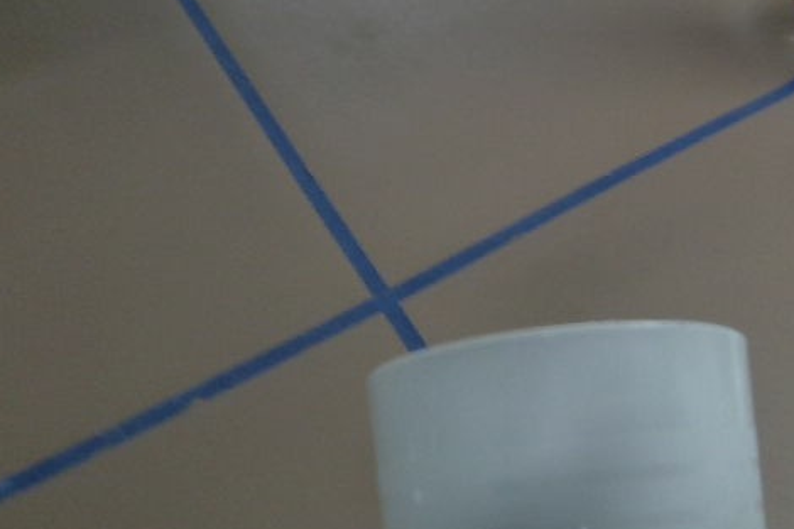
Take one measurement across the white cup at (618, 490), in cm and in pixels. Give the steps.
Actual span ≈ 6.2 cm
Endpoints: (384, 512), (759, 478)
Span in pixels = sqrt((759 - 384)^2 + (512 - 478)^2) = 377 px
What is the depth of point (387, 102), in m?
0.486
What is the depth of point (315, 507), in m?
0.351
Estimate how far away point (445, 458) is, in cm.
11.8
